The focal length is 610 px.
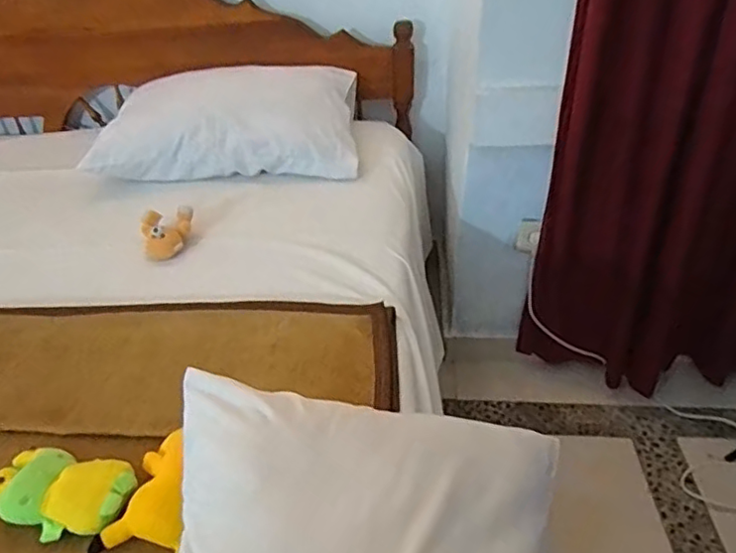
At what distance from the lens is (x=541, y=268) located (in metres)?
1.555

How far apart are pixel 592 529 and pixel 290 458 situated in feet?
3.220

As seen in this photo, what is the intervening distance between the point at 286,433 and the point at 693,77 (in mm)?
1024

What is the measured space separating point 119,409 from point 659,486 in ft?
3.872

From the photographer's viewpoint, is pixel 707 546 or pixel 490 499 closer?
pixel 490 499

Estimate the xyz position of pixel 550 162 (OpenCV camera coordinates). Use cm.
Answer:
(39.2, -24.8, 137.8)

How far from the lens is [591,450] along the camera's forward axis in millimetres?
1506

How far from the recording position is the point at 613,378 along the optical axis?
1594 mm

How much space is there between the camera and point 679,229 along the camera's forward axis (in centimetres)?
133.4

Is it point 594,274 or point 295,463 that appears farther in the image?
point 594,274

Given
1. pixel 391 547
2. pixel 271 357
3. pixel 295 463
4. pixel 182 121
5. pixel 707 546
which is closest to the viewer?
pixel 391 547

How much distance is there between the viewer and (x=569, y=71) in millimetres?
1238

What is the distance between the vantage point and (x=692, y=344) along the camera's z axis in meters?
1.623

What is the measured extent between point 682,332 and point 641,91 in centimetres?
66.8

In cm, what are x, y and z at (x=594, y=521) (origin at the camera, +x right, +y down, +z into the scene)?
(48.3, 53.0, 136.1)

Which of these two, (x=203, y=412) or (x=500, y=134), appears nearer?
(x=203, y=412)

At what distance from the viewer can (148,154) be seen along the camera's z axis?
4.841 ft

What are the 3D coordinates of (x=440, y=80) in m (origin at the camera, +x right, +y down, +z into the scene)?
(0.204, -0.566, 1.809)

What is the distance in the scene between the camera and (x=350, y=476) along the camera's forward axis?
1.955ft

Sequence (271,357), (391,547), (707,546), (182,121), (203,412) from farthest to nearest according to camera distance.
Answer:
(182,121) → (707,546) → (271,357) → (203,412) → (391,547)

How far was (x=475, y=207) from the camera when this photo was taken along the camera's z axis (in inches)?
59.52

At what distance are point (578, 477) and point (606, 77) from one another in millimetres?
875

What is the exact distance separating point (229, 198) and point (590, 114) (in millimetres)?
788
